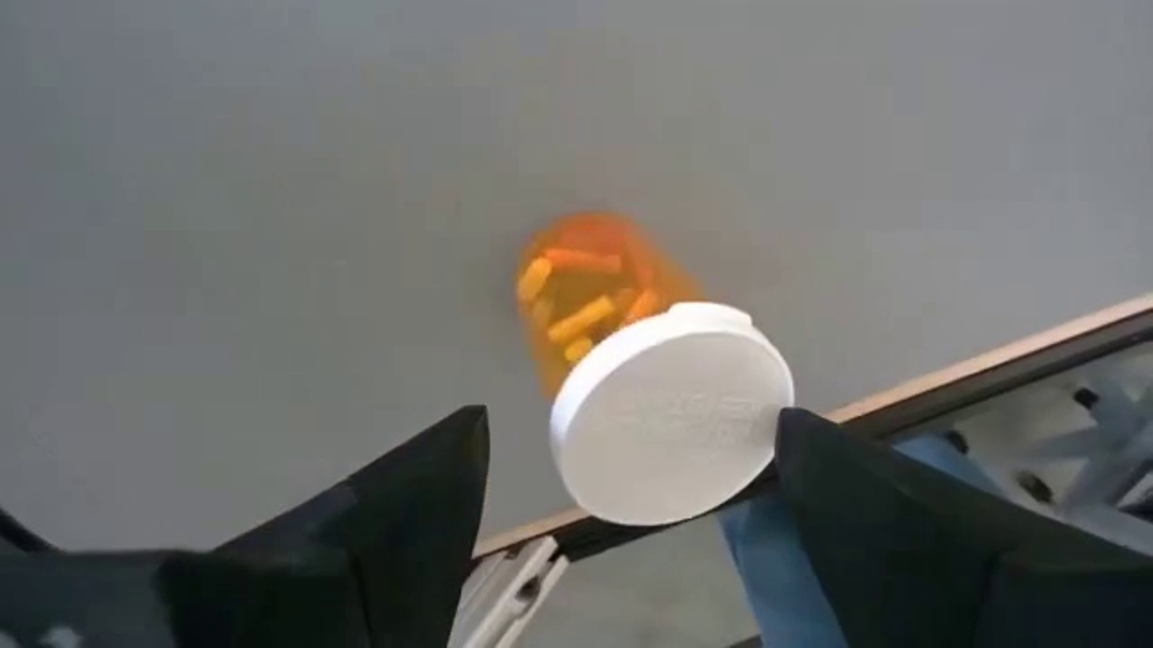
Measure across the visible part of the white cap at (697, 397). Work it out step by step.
Real size ≈ 4.2 cm
Endpoints: (566, 486), (772, 348)
Apparent size = √((772 − 566)² + (486 − 348)²) = 248 px
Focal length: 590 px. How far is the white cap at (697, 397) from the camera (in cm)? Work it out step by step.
Depth = focal length × real size / apparent size = 590 × 4.2 / 248 = 10.0 cm
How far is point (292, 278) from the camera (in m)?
0.147
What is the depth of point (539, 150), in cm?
13.9
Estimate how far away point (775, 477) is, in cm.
20.6
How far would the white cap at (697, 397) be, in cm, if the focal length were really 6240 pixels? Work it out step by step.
Depth = focal length × real size / apparent size = 6240 × 4.2 / 248 = 105.7 cm
